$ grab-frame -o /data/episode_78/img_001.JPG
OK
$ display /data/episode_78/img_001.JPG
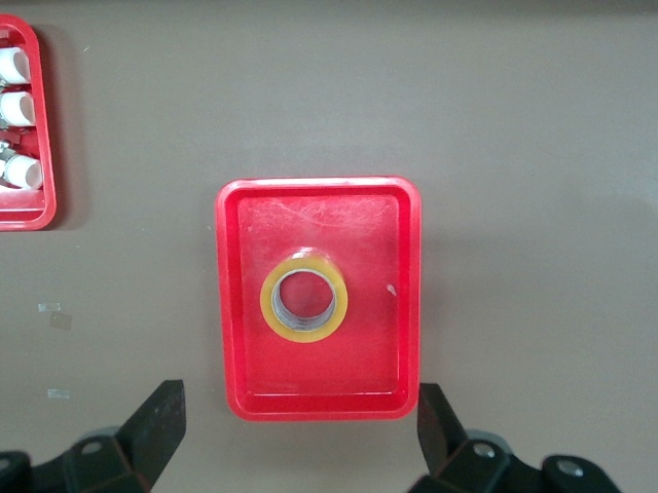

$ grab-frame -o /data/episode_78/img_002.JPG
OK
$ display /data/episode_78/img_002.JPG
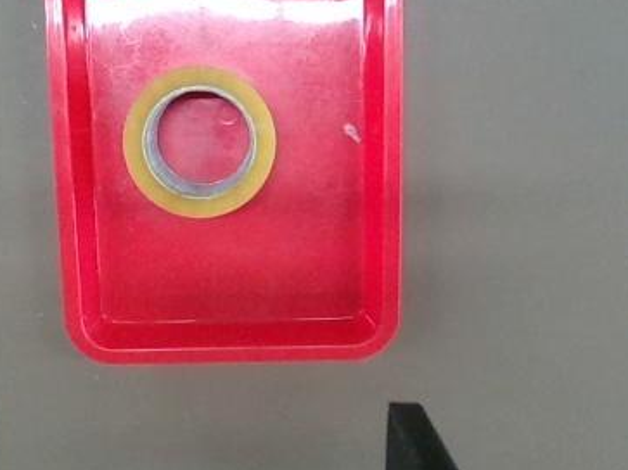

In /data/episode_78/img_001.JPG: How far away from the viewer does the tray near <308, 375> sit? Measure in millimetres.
Approx. 571 millimetres
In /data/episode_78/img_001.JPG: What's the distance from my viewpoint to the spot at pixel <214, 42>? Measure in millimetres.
Approx. 514 millimetres
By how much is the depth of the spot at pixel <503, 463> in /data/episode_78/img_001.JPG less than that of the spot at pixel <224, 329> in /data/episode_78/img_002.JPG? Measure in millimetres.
453 millimetres
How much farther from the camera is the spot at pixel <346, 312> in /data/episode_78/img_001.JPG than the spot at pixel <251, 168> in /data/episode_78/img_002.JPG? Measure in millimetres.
77 millimetres
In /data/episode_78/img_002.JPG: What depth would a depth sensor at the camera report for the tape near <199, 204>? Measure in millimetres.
Approx. 485 millimetres
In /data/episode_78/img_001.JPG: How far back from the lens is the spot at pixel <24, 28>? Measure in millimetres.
Approx. 487 millimetres
